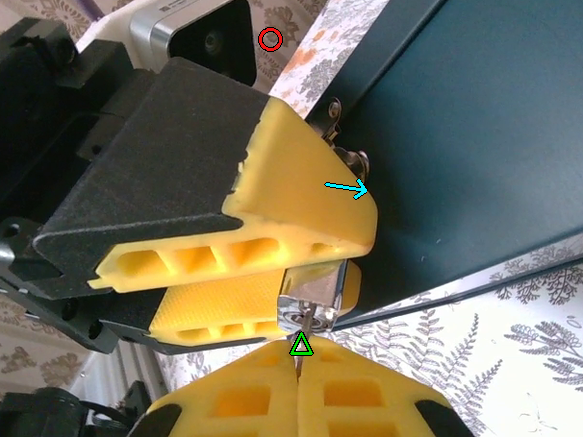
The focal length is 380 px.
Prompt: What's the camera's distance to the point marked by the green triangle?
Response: 8.9 centimetres

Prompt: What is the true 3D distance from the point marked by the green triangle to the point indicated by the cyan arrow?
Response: 4.0 centimetres

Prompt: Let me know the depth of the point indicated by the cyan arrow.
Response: 9.3 centimetres

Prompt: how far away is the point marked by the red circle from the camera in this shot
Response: 66.0 centimetres

